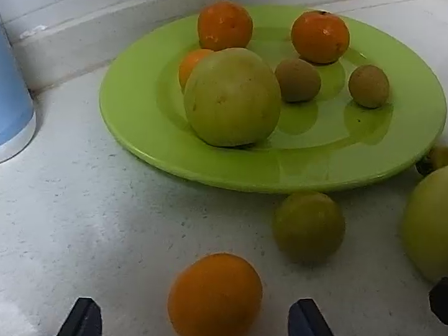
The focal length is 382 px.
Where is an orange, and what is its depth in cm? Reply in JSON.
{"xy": [215, 310], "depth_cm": 11.9}
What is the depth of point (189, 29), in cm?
28.0
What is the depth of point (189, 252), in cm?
16.5
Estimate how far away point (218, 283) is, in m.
0.123
